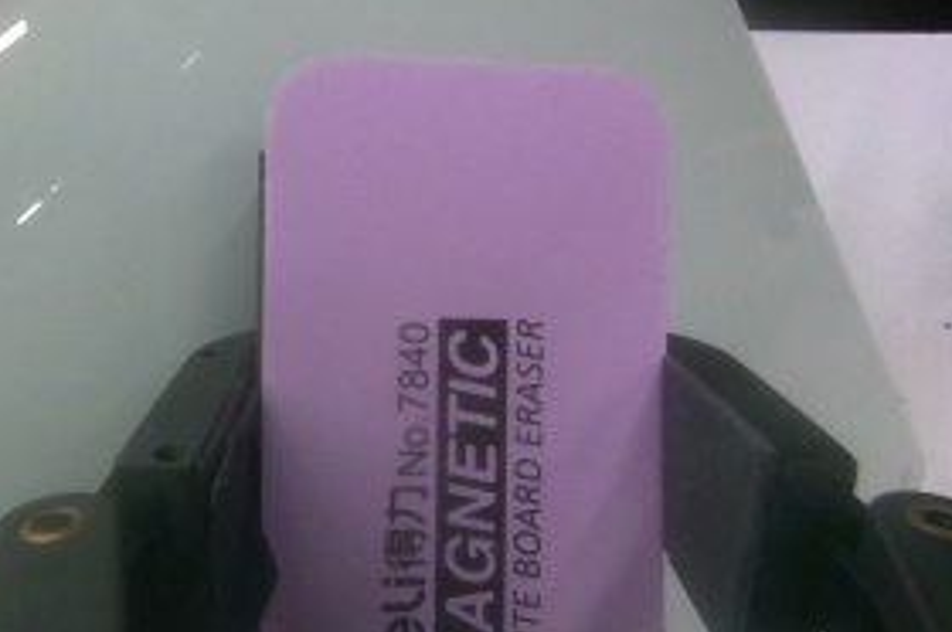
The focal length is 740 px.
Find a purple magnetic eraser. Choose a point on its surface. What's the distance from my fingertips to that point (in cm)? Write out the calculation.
Where the fingertips would meet: at (444, 389), depth ~ 11.4 cm
Purple magnetic eraser: at (464, 300), depth ~ 8.2 cm
Forward = object depth - fingertip depth = 8.2 - 11.4 = -3.2 cm
Right of the fingertips ~ 0.0 cm
Down from the fingertips ~ -1.2 cm
Straight-line distance = sqrt(forward**2 + right**2 + down**2) = sqrt((-3.2)**2 + 0.0**2 + (-1.2)**2) = 3.4 cm
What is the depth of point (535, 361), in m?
0.08
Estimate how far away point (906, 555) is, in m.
0.06
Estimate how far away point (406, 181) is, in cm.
8.3
